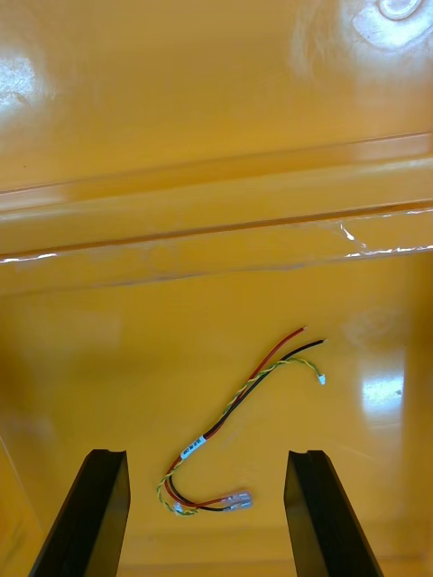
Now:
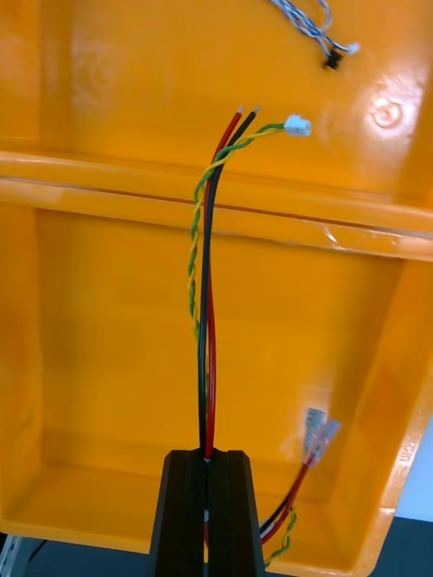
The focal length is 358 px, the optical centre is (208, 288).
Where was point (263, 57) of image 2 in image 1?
out of view
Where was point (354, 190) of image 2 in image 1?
[372, 139]
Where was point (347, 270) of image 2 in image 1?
[387, 261]
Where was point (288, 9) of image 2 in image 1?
out of view
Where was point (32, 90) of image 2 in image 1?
out of view
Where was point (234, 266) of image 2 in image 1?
[219, 296]
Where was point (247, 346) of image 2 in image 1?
[267, 395]
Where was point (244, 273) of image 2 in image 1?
[236, 302]
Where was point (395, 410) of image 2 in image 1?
out of view
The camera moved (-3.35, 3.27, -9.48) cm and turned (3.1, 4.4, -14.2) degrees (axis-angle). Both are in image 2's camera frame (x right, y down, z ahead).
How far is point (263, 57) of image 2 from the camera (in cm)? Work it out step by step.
Same point in image 1: out of view, so can't triangulate
Estimated depth ≈ 24.8 cm
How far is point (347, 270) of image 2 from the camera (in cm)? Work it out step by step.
Same point in image 1: (387, 261)
Lens distortion: small
Without the rotation = (387, 261) rotated by (-3.1, -4.4, 14.2) degrees = (353, 321)
Parallax in y = 321 − 270 = 51 px
Pixels from centre = 321 − 288 = 33 px
Depth = (focal length × move down − pixels from centre × move ahead) / parallax = (358 × 3.27 − 33 × (-9.48)) / 51 = (1170.66 − (-312.84)) / 51 = 1483.5 / 51 = 29.1 cm
